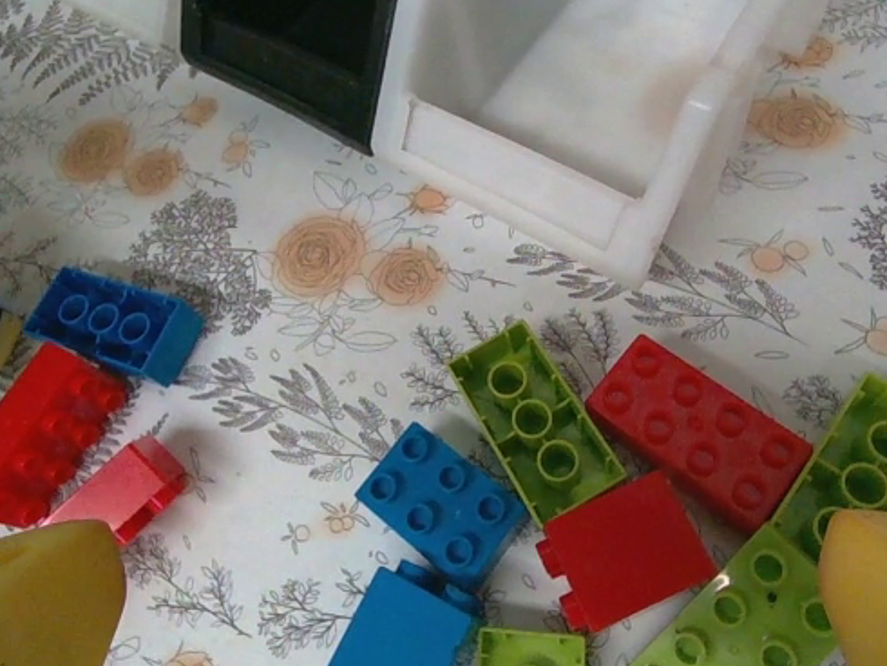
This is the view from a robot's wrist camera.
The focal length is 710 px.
1. choose one, left or right: which side of the red block seen at (724, 451) is the lime green brick seen at (556, 456) on in the picture?
1: left 2: right
1
2. To get to the blue brick seen at (448, 509), must the red block seen at (724, 451) move right or left in the picture?
1: left 2: right
1
3. Does the blue brick seen at (448, 509) have a width above 2.1 inches?
1: No 2: Yes
1
